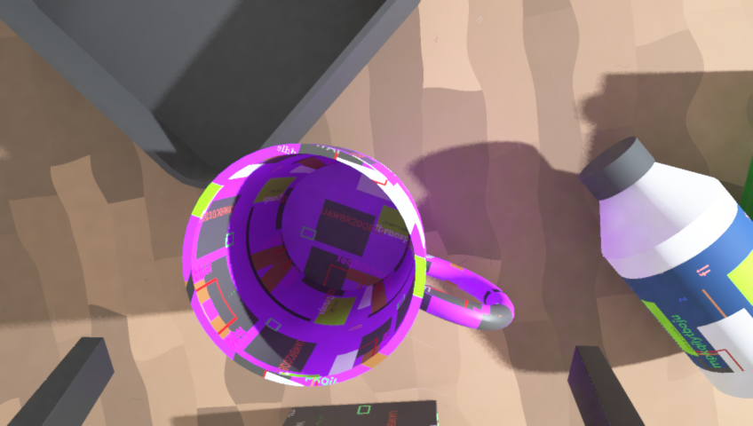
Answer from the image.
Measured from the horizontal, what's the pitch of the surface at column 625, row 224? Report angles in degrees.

55 degrees

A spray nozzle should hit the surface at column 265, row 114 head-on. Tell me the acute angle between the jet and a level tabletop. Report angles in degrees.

90 degrees

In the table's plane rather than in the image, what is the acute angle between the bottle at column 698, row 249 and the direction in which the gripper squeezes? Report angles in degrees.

49 degrees

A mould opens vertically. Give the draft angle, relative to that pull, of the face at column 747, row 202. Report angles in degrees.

0 degrees

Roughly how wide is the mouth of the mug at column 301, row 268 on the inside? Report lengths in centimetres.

8.2 cm

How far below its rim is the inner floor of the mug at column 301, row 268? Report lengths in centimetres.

9.5 cm

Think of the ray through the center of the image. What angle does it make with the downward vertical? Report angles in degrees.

9 degrees

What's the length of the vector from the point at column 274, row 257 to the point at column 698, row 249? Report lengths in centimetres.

19.3 cm

